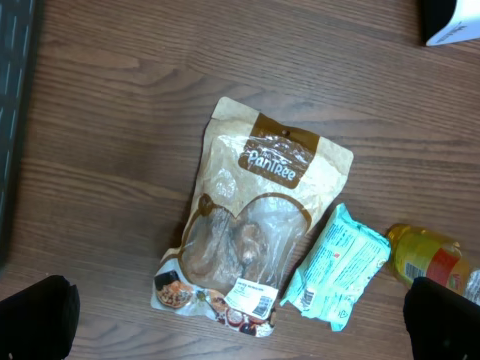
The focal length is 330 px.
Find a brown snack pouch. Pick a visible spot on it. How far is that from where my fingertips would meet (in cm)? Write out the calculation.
Where the fingertips would meet: at (226, 296), depth ≈ 9.5 cm
Brown snack pouch: at (274, 169), depth ≈ 33.6 cm
Ahead = object depth - fingertip depth = 33.6 - 9.5 = 24.1 cm
Right of the fingertips ≈ 4.7 cm
Down from the fingertips ≈ -4.6 cm
Distance = sqrt(ahead^2 + right^2 + down^2) = sqrt(24.1^2 + 4.7^2 + (-4.6)^2) = 25.0 cm
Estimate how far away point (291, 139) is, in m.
0.332
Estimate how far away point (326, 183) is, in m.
0.344
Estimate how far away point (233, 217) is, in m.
0.325
